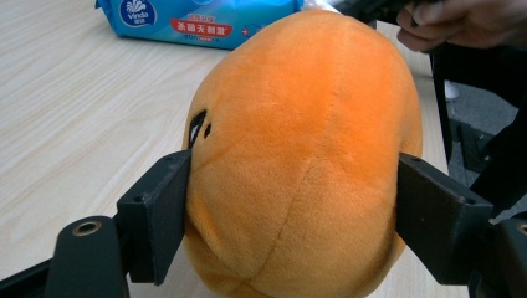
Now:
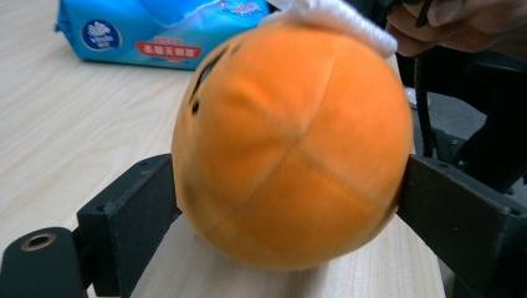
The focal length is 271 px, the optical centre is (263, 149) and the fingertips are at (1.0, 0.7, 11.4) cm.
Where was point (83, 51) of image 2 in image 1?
[120, 27]
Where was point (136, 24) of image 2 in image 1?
[171, 1]
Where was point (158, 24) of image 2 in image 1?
[192, 1]
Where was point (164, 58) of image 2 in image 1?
[196, 36]
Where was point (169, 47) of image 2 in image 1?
[201, 25]
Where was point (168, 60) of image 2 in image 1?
[199, 37]
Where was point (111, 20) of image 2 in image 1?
out of view
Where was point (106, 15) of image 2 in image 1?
out of view
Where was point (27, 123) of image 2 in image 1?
[73, 92]
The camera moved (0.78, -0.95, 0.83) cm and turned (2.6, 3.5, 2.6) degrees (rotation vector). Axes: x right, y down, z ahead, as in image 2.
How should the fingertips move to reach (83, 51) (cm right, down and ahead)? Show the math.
Match in image 1: (120, 27)
Lens distortion: small
With the camera's turn undone = (120, 27) rotated by (-2.6, -3.5, -2.6) degrees = (96, 45)
Shift in x = 96 - 83 = 13 px
Pixels from centre = 96 - 263 = -167 px
Depth = (focal length · move right - pixels from centre · move ahead) / shift = (271 · 0.78 - (-167) · 0.83) / 13 = (211.38 - (-138.61)) / 13 = 349.99 / 13 = 26.9 cm
Right of the camera ≈ -18.1 cm
Down from the camera ≈ -9.8 cm
From the fingertips = (right, down, depth) - fingertips = (-18.1, -9.8, 26.9) - (1.0, 0.7, 11.4) = (-19.1, -10.5, 15.5) cm
Between the fingers? no
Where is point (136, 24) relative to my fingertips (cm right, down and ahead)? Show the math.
Match in image 1: (171, 1)
Lens distortion: small
With the camera's turn undone = (171, 1) rotated by (-2.6, -3.5, -2.6) degrees = (148, 18)
Shift in x = 148 - 136 = 12 px
Pixels from centre = 148 - 263 = -115 px
Depth = (focal length · move right - pixels from centre · move ahead) / shift = (271 · 0.78 - (-115) · 0.83) / 12 = (211.38 - (-95.45)) / 12 = 306.83 / 12 = 25.6 cm
Right of the camera ≈ -12.1 cm
Down from the camera ≈ -11.9 cm
From the fingertips = (right, down, depth) - fingertips = (-12.1, -11.9, 25.6) - (1.0, 0.7, 11.4) = (-13.1, -12.6, 14.2) cm
Between the fingers? no
